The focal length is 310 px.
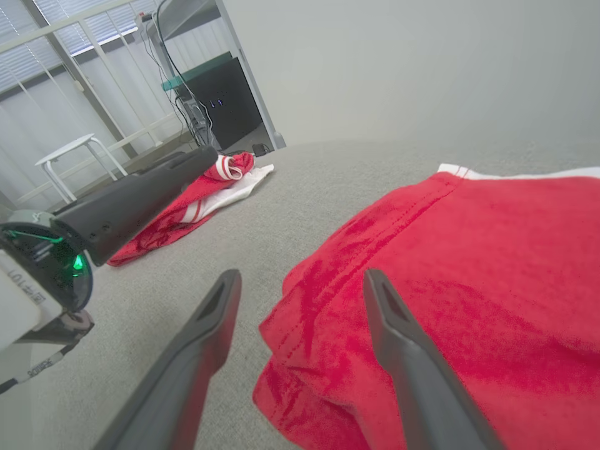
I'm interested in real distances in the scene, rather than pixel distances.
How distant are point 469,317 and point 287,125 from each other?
40.59 inches

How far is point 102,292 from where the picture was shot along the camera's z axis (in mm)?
341

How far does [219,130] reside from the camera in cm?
223.2

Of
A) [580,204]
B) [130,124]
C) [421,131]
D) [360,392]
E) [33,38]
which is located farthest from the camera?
[130,124]

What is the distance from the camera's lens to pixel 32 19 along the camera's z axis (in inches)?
88.69

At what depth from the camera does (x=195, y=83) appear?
2.060 m

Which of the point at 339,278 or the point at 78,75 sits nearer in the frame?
the point at 339,278

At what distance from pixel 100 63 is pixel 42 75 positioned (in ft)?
1.436

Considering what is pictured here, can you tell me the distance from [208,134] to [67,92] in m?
1.322

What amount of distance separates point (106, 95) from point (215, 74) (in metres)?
1.189

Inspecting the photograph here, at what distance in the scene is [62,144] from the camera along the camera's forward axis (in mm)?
2502

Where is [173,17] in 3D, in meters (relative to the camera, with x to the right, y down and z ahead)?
(-0.581, -0.947, 1.458)

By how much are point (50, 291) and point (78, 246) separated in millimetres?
21

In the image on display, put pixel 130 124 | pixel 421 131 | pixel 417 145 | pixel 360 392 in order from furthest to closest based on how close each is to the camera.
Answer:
pixel 130 124 > pixel 421 131 > pixel 417 145 > pixel 360 392

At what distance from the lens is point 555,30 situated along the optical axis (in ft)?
1.529

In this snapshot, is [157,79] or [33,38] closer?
[33,38]

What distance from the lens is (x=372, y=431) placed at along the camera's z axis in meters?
0.084

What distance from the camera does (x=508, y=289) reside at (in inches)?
3.84

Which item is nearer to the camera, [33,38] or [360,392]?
[360,392]

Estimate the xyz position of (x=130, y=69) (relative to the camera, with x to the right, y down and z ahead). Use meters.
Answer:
(-1.484, -1.359, 2.762)

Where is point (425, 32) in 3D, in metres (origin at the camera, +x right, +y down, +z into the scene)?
(0.234, -0.358, 0.600)

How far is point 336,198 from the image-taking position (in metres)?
0.297

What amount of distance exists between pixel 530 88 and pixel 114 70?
310.4 cm
